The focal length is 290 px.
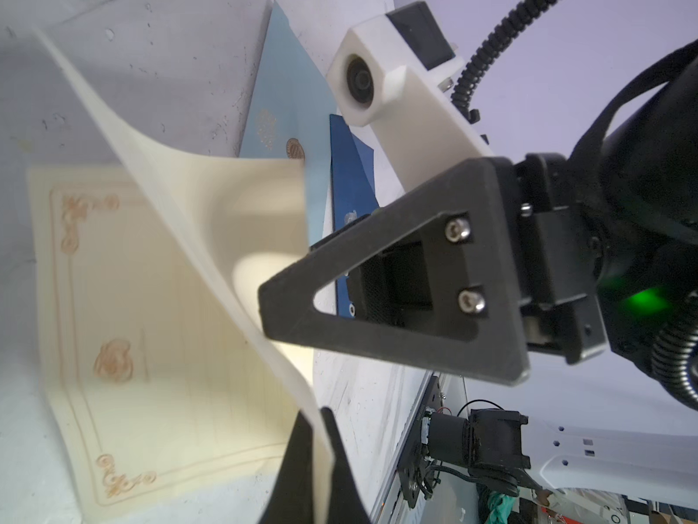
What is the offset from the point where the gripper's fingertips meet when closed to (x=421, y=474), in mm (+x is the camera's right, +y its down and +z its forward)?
(113, 238, 349)

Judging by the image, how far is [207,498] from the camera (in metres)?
0.168

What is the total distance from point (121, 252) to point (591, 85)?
68.2 centimetres

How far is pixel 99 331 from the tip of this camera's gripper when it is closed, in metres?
0.110

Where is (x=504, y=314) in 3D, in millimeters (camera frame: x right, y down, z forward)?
(44, 14, 91)

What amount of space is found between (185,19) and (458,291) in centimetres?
22.1

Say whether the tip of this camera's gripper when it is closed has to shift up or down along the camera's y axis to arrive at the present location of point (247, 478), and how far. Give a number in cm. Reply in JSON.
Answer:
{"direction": "down", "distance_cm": 8.7}

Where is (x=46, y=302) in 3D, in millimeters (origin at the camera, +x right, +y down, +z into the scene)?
(-127, 16, 110)

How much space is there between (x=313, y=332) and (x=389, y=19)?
12.1 cm

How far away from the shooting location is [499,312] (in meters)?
0.091

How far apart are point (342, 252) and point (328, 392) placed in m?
0.227

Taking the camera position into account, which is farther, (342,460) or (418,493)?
(418,493)

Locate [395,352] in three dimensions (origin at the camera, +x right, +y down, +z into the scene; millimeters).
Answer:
(13, 25, 91)

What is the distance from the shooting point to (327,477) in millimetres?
67

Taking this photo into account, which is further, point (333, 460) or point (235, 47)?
point (235, 47)

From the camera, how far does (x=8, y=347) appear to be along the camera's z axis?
0.100 m

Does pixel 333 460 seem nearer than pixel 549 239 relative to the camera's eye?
Yes

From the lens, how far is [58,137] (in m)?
0.117

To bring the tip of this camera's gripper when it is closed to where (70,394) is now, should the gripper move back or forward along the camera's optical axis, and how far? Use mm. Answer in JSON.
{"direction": "forward", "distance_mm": 20}

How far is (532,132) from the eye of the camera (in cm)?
56.5

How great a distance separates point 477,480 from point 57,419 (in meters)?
0.471

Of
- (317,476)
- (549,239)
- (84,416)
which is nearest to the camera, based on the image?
(317,476)

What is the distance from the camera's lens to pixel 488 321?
0.092m

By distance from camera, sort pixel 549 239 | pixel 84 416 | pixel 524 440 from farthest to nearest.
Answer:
pixel 524 440, pixel 84 416, pixel 549 239

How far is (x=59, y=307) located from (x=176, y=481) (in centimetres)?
10.5

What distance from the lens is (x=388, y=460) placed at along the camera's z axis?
1.257 ft

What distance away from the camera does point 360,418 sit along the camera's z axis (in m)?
0.331
